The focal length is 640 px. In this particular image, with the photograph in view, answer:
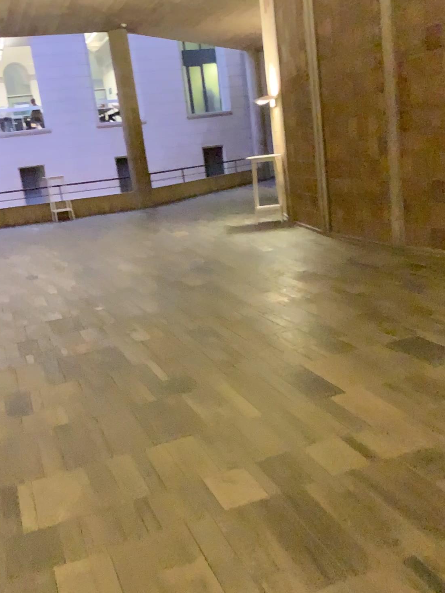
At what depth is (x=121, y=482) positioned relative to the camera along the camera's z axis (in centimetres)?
291

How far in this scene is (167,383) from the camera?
409 centimetres

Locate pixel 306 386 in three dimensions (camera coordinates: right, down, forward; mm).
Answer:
(493, 531, 3749)

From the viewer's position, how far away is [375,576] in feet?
6.76

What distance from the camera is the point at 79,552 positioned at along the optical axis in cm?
244

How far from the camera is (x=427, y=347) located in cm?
420

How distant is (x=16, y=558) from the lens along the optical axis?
8.07 feet

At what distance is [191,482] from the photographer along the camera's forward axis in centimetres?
282

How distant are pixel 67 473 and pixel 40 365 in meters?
1.88

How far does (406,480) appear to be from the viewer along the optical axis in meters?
2.61

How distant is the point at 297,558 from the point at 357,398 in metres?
1.42

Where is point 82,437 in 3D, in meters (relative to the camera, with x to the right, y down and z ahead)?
(-0.75, 0.76, 3.46)

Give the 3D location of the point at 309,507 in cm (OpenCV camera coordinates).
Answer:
(35, 84, 251)

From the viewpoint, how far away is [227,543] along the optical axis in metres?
2.34
